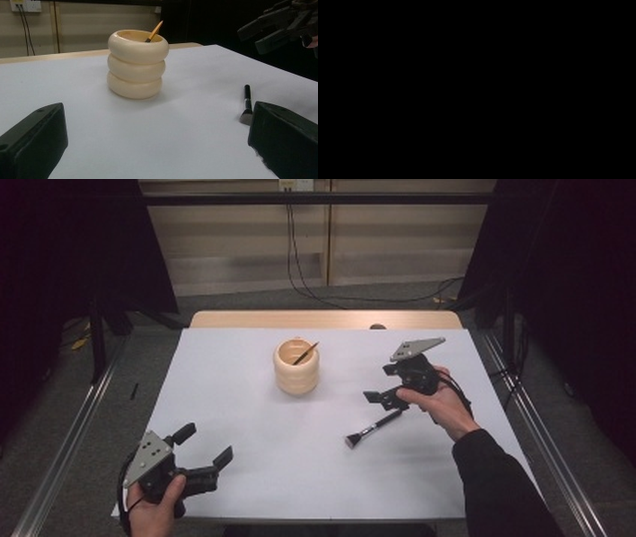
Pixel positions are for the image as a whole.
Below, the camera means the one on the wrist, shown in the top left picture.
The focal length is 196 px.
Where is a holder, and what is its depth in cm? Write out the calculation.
Pixel: (137, 63)
Opposite edges: (108, 63), (164, 65)
Apparent span = sqrt((164 - 108)^2 + (65 - 63)^2) = 56 px
Actual span: about 9.4 cm
Depth = focal length * actual span / apparent span = 196 * 9.4 / 56 = 32.9 cm
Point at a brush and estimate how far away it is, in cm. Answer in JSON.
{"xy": [247, 105], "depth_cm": 34.5}
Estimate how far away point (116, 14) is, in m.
1.65
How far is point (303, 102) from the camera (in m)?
0.40
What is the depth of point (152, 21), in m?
1.91
